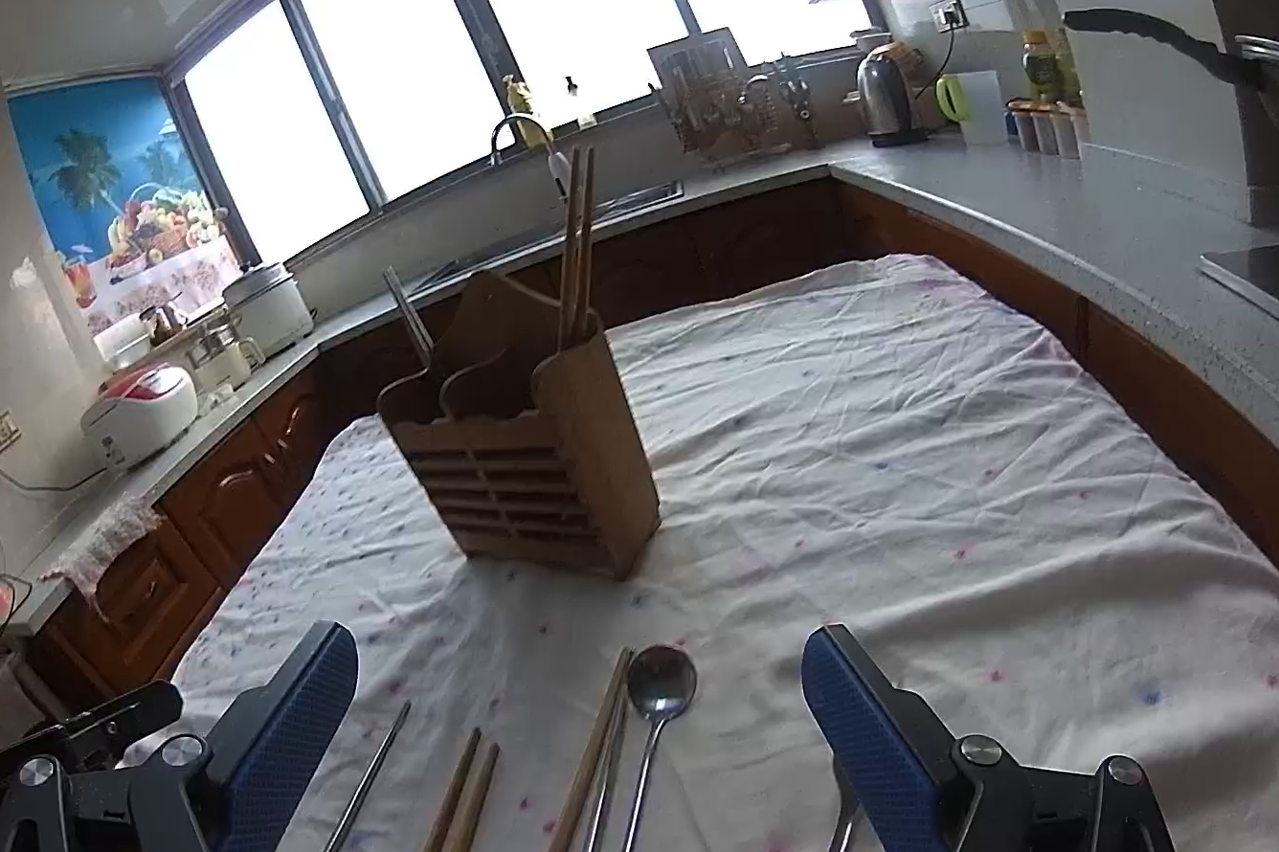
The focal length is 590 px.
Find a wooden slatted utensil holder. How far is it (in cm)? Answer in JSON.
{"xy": [517, 430], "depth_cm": 31.8}
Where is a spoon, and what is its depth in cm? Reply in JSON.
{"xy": [661, 676], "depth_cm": 26.1}
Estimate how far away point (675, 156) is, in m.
1.682
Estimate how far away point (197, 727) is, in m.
0.357
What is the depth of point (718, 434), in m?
0.443
